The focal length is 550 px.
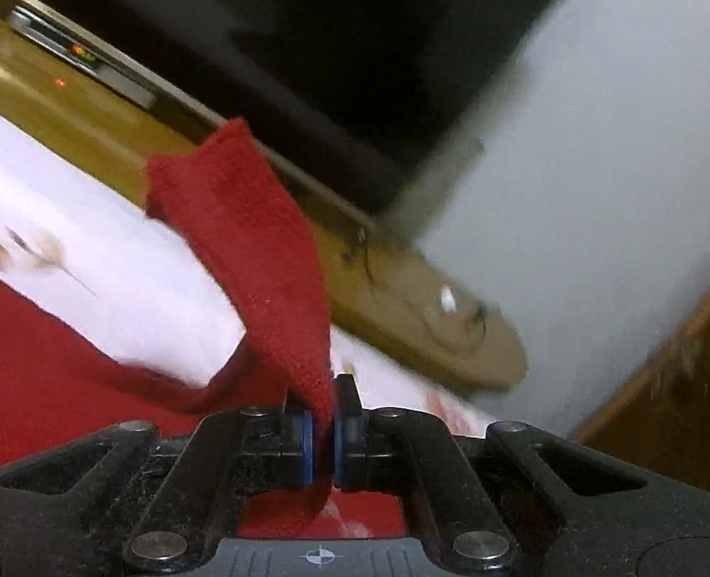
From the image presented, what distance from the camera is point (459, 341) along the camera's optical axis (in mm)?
924

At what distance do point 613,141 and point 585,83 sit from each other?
156mm

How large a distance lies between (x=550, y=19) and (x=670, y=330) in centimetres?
92.0

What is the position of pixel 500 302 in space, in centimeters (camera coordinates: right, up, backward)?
(34.7, -3.5, -127.8)

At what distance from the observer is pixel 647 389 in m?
1.304

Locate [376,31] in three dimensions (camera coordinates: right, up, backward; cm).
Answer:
(3.4, 36.4, -72.1)

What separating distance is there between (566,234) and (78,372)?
46.62 inches

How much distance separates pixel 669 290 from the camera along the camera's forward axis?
131.9cm

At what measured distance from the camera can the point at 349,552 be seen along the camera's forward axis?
63 millimetres

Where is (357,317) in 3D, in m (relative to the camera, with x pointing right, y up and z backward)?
(0.003, -0.038, -0.735)

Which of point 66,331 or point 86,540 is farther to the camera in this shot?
point 66,331

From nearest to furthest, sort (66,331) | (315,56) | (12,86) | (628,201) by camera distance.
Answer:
1. (66,331)
2. (12,86)
3. (315,56)
4. (628,201)

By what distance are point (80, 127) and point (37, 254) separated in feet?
1.474

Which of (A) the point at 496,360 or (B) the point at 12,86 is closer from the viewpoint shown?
(B) the point at 12,86

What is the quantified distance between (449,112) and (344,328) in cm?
35.8

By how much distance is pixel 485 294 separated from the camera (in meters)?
1.264

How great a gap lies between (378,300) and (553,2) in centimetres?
53.1

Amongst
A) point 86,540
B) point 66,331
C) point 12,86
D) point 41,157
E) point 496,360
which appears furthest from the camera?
point 496,360

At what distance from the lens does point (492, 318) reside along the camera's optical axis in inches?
46.81

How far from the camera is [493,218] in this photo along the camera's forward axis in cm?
117.6

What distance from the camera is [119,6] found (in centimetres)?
66.4

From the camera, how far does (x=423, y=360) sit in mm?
783

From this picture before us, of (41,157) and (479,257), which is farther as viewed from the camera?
(479,257)
